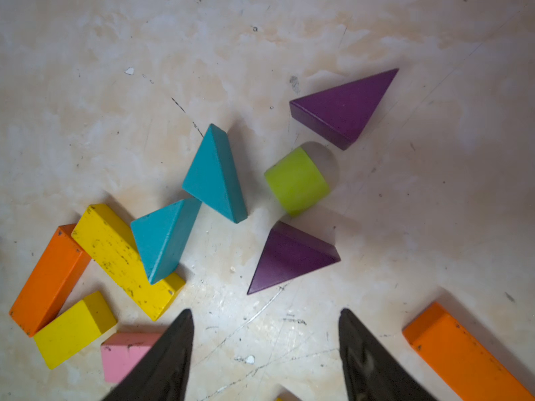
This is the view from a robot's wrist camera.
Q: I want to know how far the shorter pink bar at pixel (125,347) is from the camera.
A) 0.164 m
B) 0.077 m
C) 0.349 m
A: A)
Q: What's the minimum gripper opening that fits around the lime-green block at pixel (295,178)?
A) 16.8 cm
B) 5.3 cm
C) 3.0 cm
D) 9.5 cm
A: C)
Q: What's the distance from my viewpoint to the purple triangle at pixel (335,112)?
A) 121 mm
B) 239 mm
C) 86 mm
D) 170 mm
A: A)
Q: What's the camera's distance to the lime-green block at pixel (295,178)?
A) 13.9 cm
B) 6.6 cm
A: A)
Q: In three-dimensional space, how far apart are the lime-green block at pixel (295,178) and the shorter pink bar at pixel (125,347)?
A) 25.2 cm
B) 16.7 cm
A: B)
